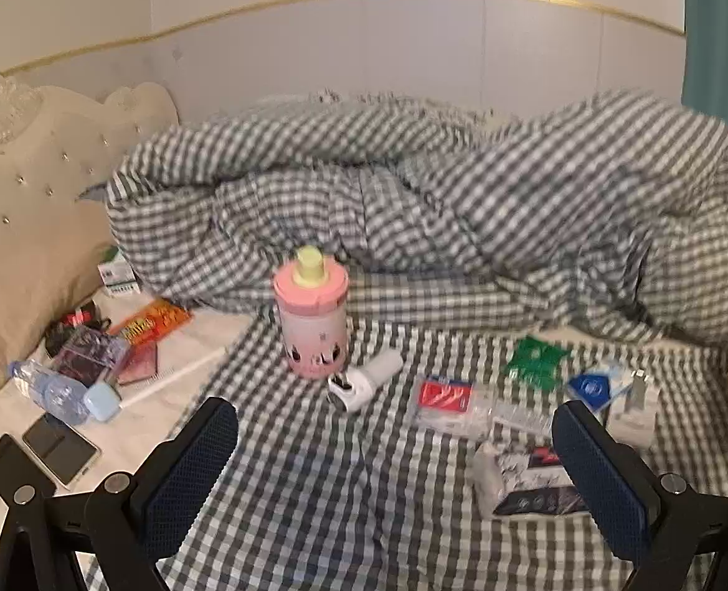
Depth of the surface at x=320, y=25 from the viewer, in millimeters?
Depth: 1077 mm.
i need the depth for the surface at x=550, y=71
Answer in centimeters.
The depth is 97.3 cm.
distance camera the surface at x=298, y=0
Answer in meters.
Approximately 1.033 m.
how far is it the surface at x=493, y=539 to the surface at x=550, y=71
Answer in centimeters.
About 126.1 cm.
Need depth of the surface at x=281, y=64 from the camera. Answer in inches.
46.8 in.
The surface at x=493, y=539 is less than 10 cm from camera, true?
No
